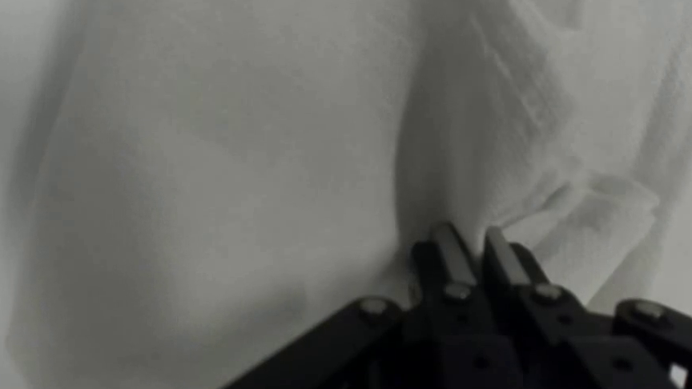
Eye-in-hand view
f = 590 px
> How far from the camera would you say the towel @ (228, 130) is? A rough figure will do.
approximately 6 in
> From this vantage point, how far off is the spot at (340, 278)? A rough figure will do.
approximately 7 in
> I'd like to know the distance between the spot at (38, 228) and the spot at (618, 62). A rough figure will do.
approximately 7 in
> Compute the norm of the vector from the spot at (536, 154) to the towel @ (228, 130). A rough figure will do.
approximately 3 in
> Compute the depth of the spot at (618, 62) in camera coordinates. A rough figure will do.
approximately 7 in
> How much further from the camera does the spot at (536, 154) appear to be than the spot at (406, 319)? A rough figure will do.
approximately 2 in
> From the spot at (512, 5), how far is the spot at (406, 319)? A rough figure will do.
approximately 4 in
